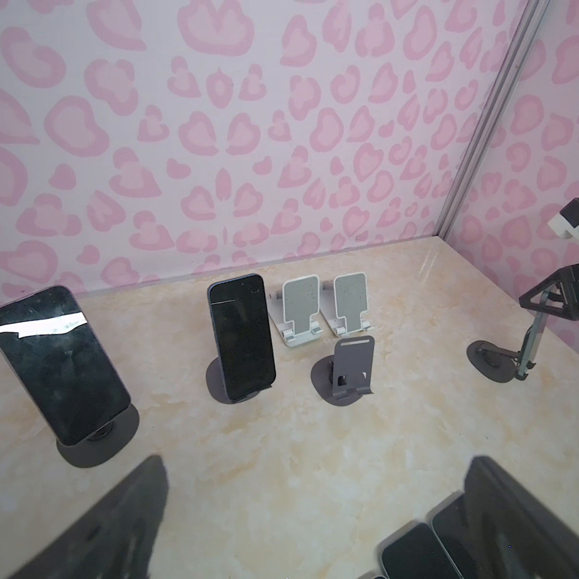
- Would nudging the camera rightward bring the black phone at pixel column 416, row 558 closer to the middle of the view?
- Yes
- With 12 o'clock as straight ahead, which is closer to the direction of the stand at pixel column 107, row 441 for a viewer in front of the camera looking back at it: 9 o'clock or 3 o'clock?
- 3 o'clock
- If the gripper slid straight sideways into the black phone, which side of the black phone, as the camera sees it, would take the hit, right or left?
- Left
